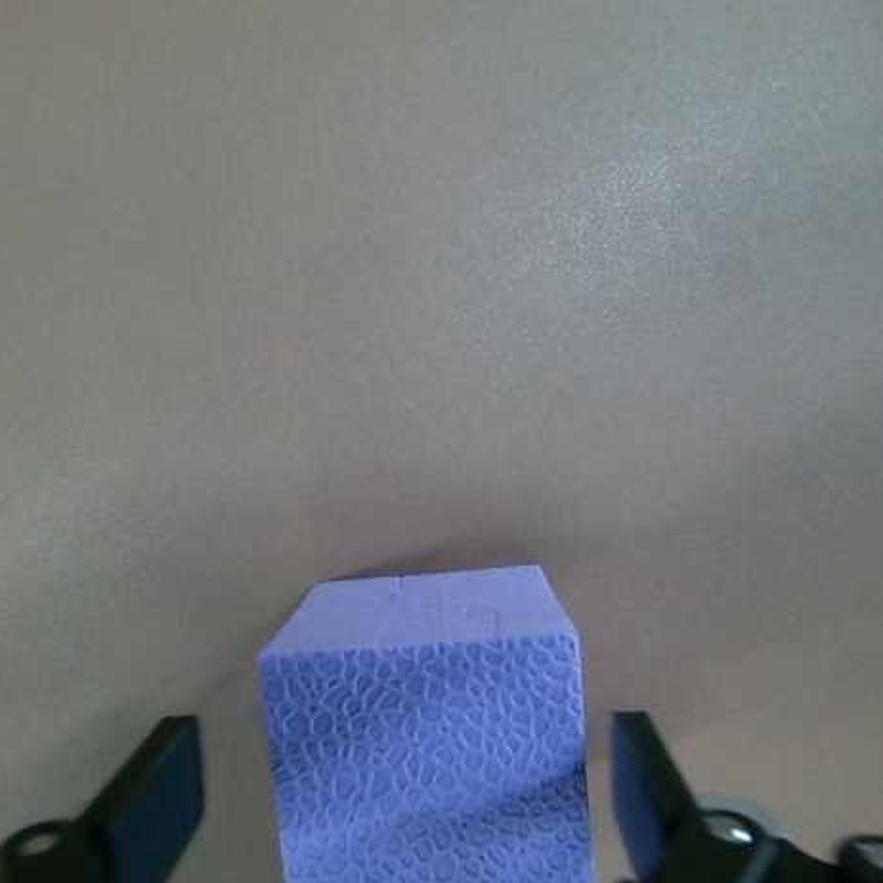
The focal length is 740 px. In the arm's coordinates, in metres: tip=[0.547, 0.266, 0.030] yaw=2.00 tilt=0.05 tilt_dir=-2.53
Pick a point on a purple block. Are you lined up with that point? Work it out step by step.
Purple block: pixel (423, 696)
Where the gripper would land: (406, 730)
Error right in the image: about 0.005 m
Error up in the image: about 0.019 m
Image right, in the arm's axes = (cos(yaw), sin(yaw)) = (cos(2.00), sin(2.00)) = (-0.416, 0.909)
Image up, in the arm's axes = (-sin(yaw), cos(yaw)) = (-0.909, -0.416)
Move = error right * image right + error up * image up = 0.005 * (-0.416, 0.909) + 0.019 * (-0.909, -0.416) = (-0.019, -0.003) m
New position = tip + move = (0.547, 0.266) + (-0.019, -0.003) = (0.528, 0.263) m
Length of the move = sqrt((-0.019)^2 + (-0.003)^2) = 0.019 m
Lined up (within 0.02 m)? 0.019 < 0.02, so yes
